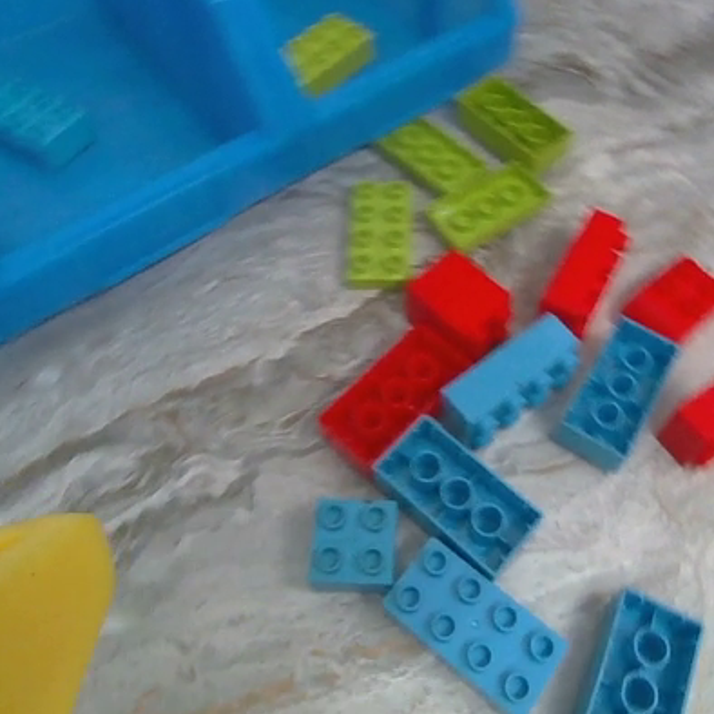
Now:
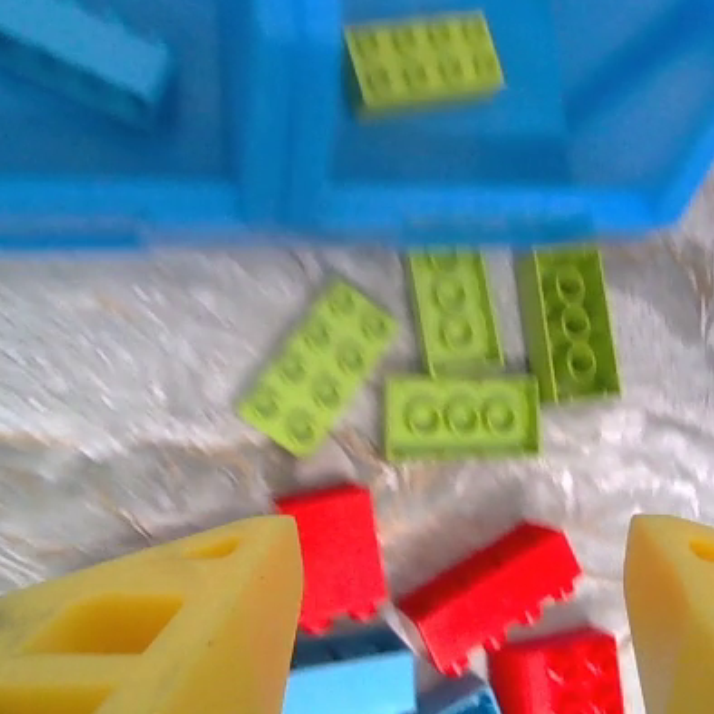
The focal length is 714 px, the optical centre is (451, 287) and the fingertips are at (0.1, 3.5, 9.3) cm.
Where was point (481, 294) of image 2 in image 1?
[446, 143]
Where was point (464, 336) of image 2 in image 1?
[454, 168]
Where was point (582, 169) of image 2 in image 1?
[444, 29]
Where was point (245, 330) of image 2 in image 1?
[318, 244]
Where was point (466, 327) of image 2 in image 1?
[451, 162]
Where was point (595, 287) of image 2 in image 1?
[510, 94]
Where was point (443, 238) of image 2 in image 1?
[396, 113]
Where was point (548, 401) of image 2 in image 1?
[532, 164]
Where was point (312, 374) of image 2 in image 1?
[377, 234]
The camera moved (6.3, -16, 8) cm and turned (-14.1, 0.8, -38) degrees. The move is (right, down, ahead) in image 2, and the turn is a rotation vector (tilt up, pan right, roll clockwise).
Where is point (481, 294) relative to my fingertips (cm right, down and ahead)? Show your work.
In image 1: (446, 143)
Lens distortion: small
With the camera's turn undone = (446, 143) rotated by (14.1, -0.8, 38) degrees = (592, -12)
Disparity in y = -12 - 294 = -306 px
Pixels from centre = -12 - 287 = -299 px
Depth = (focal length * move down - pixels from centre * move ahead) / disparity = (714 * (-16) - (-299) * 8) / (-306) = (-11424 - (-2392)) / (-306) = -9032 / (-306) = 29.5 cm
Right of the camera = (x - centre x) * depth / focal length = (481 - 451) * 29.5 / 714 = 1.2 cm
Down from the camera = (y - centre y) * depth / focal length = (294 - 287) * 29.5 / 714 = 0.3 cm
Offset = (right, down, depth) - fingertips = (1.2, 0.3, 29.5) - (0.1, 3.5, 9.3) = (1.1, -3.2, 20.2) cm
Between the fingers? no
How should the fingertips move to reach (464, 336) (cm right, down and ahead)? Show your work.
In image 1: (454, 168)
Lens distortion: small
With the camera's turn undone = (454, 168) rotated by (14.1, -0.8, 38) degrees = (581, 16)
Disparity in y = 16 - 336 = -320 px
Pixels from centre = 16 - 287 = -271 px
Depth = (focal length * move down - pixels from centre * move ahead) / disparity = (714 * (-16) - (-271) * 8) / (-320) = (-11424 - (-2168)) / (-320) = -9256 / (-320) = 28.9 cm
Right of the camera = (x - centre x) * depth / focal length = (464 - 451) * 28.9 / 714 = 0.5 cm
Down from the camera = (y - centre y) * depth / focal length = (336 - 287) * 28.9 / 714 = 2.0 cm
Offset = (right, down, depth) - fingertips = (0.5, 2.0, 28.9) - (0.1, 3.5, 9.3) = (0.4, -1.5, 19.6) cm
Between the fingers? no
